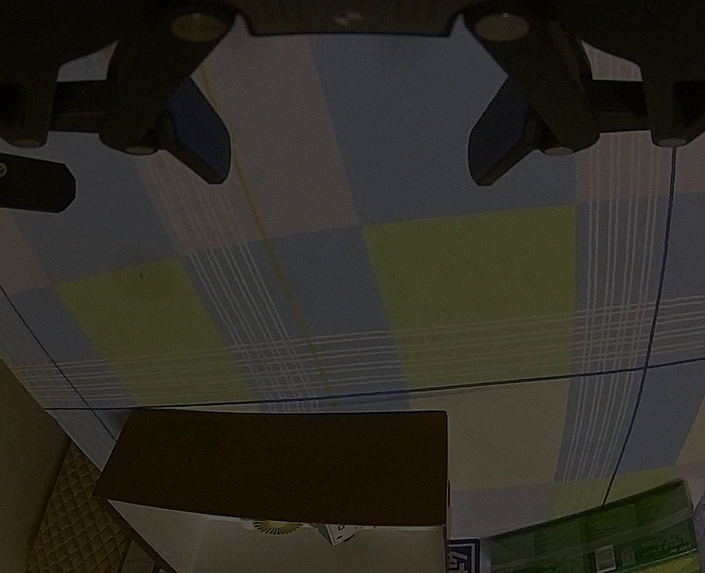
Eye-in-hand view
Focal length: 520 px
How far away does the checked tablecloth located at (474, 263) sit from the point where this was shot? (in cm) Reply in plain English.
Around 36.7 centimeters.
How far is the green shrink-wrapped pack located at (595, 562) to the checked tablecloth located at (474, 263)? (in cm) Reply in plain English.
40.7 centimeters or so.
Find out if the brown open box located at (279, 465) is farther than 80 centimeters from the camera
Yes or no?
no
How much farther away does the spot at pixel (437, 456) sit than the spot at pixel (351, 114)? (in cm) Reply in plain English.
The spot at pixel (437, 456) sits 12.1 centimeters further back.
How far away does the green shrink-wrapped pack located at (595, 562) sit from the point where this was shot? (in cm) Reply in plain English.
That's 49.2 centimeters.
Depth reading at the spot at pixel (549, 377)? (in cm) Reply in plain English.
Its depth is about 42.8 centimeters.
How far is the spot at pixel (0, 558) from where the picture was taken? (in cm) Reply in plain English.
Its depth is about 80.7 centimeters.
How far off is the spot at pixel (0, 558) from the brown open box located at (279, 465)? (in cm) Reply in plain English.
That's roughly 88.3 centimeters.
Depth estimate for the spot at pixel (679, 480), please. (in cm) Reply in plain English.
Looks like 50.1 centimeters.
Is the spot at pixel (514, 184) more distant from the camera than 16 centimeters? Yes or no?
yes
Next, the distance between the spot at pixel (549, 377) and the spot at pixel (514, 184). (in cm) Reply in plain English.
~19.1 centimeters
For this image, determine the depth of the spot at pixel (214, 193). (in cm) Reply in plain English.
Estimated at 35.4 centimeters.
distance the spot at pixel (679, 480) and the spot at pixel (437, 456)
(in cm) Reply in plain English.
It's about 33.8 centimeters.
